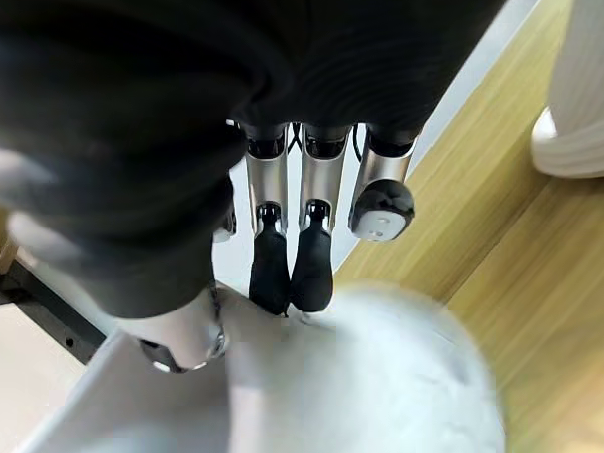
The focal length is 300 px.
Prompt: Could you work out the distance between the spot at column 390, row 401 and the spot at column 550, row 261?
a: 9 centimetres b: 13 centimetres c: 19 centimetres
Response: a

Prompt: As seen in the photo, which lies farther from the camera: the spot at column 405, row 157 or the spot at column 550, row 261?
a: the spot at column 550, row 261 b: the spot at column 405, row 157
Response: a

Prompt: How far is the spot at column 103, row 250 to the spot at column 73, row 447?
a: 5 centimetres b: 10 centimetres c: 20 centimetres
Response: a

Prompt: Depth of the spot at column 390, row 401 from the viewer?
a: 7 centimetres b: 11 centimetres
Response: b

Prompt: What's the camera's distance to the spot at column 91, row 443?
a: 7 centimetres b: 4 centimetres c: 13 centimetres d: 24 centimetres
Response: a

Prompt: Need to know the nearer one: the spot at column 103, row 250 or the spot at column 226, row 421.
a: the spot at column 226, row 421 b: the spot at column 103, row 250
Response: b

